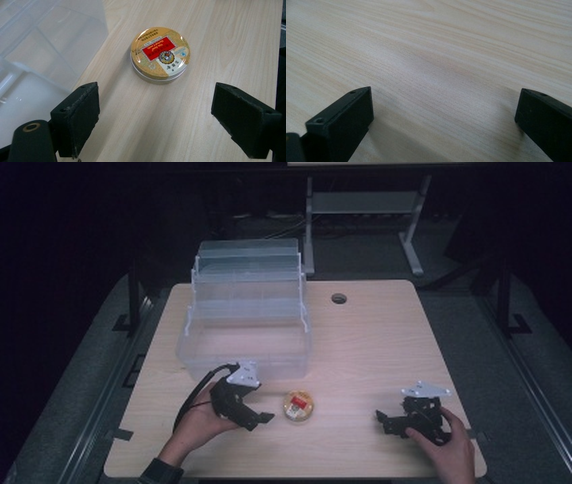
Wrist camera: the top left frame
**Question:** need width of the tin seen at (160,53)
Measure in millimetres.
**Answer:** about 68 mm

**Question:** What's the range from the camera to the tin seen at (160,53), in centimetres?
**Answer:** about 16.9 cm

